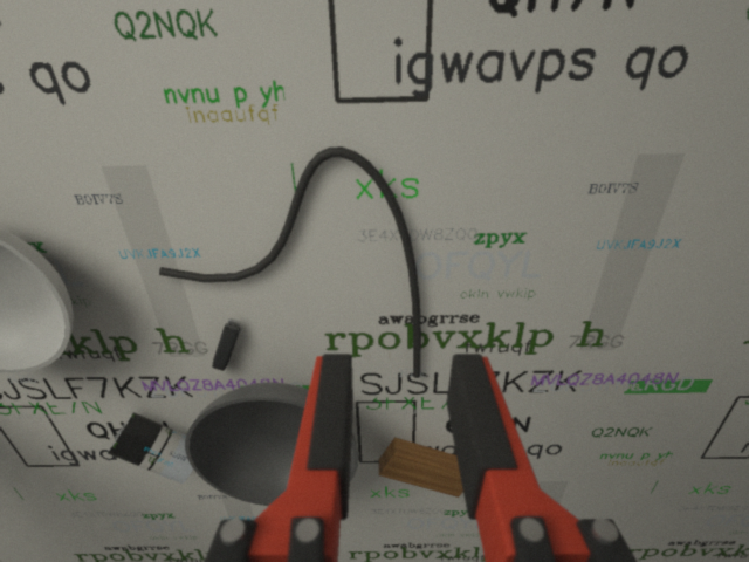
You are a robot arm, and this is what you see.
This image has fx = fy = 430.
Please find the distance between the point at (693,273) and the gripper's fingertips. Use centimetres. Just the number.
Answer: 24
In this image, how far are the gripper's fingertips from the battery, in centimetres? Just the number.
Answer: 27
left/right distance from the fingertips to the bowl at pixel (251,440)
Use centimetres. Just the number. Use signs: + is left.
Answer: 11
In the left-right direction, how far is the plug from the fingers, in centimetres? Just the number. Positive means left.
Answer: 11
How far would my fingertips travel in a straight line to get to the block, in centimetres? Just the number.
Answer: 25
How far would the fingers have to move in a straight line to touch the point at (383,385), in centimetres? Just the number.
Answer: 19
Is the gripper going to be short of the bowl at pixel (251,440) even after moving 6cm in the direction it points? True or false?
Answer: true
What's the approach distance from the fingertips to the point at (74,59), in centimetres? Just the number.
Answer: 14
